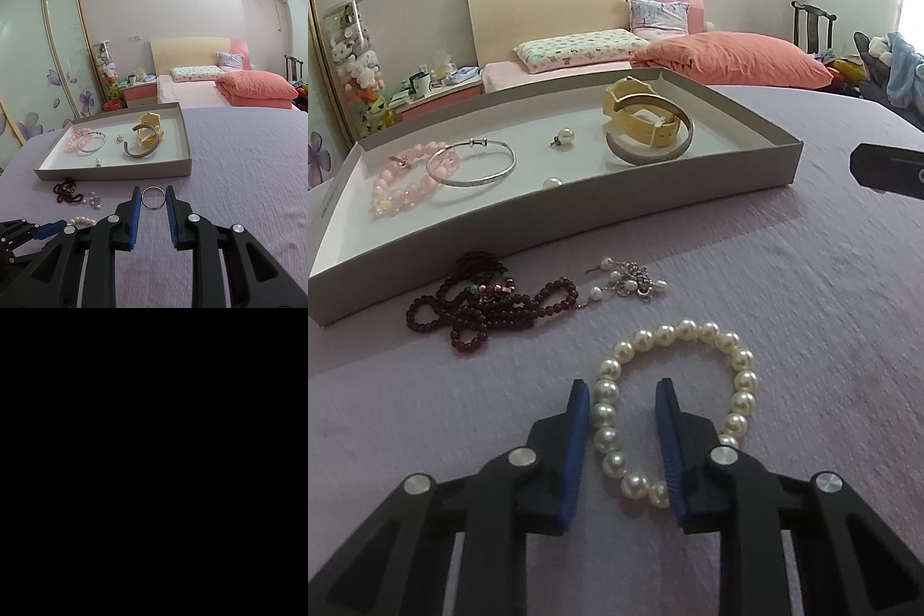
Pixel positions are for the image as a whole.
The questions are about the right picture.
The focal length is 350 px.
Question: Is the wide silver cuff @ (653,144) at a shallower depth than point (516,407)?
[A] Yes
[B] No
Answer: B

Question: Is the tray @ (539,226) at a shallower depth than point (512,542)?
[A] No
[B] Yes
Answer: A

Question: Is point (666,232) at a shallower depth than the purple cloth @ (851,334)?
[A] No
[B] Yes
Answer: A

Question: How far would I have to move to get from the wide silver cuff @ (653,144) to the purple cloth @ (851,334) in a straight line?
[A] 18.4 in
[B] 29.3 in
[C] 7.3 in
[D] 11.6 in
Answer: C

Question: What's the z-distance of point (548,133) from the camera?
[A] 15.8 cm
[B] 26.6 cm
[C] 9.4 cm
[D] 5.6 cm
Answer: B

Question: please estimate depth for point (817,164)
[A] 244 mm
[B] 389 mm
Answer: A

